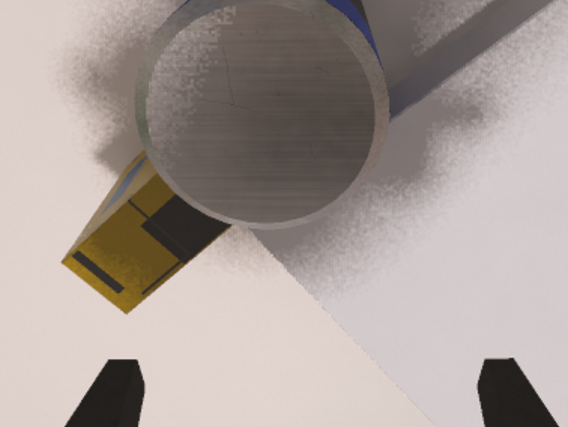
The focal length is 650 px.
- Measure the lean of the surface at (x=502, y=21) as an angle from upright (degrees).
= 0
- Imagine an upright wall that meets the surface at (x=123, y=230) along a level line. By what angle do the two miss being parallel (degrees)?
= 90
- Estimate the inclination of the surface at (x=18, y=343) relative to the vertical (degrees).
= 90
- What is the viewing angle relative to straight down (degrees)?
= 27
